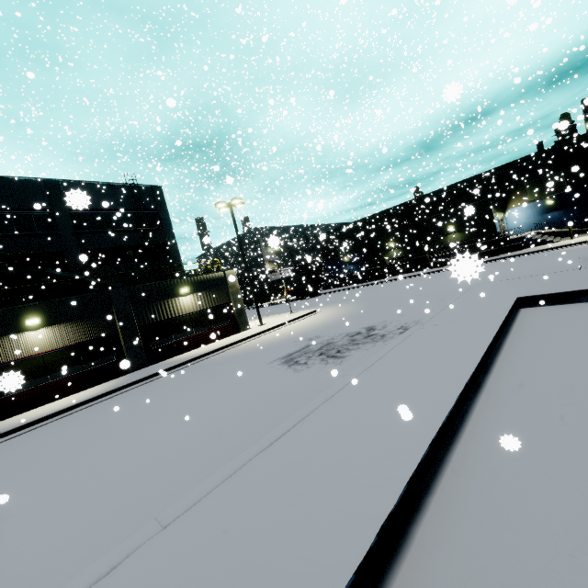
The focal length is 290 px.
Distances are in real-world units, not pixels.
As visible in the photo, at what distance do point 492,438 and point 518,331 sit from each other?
596 centimetres

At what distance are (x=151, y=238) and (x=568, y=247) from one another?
36665 mm

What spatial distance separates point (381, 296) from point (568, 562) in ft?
73.7

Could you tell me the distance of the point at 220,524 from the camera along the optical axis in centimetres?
371

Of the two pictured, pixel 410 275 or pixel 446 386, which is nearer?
pixel 446 386

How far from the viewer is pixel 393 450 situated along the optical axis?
4.26 meters

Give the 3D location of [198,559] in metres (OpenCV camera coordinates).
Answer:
(-1.06, 2.95, 3.27)

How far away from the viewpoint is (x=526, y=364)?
686 centimetres

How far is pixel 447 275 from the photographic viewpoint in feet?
90.8

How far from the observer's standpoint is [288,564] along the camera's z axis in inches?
116

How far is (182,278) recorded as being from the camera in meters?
20.4

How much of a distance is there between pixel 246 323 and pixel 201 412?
14.9m

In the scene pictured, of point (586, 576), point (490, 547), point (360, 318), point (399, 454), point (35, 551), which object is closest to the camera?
point (586, 576)

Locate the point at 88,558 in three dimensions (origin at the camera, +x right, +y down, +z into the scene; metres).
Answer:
(-2.86, 3.67, 4.09)

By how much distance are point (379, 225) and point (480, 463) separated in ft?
166

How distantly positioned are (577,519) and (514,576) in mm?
1050

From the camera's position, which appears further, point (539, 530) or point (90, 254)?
point (90, 254)

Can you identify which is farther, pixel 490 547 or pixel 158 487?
pixel 158 487

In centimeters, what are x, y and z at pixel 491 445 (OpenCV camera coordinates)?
(305, 234, 455)

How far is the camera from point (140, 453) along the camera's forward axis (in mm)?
6922

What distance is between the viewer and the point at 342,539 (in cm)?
307

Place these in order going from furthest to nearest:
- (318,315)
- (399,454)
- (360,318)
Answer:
1. (318,315)
2. (360,318)
3. (399,454)

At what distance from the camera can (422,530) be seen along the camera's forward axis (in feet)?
11.3
